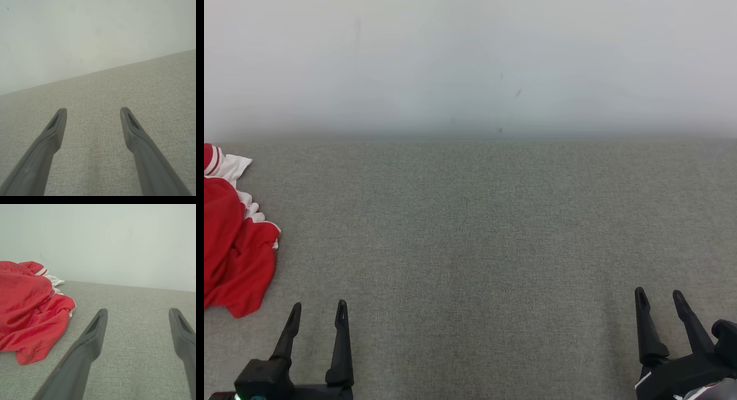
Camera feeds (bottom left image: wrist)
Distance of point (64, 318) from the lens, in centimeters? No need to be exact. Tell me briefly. The range from the camera to point (64, 318) is 28 cm.
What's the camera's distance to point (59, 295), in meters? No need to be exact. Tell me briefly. In this image, the depth of point (59, 295) is roughly 0.30 m.
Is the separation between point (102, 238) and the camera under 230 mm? no
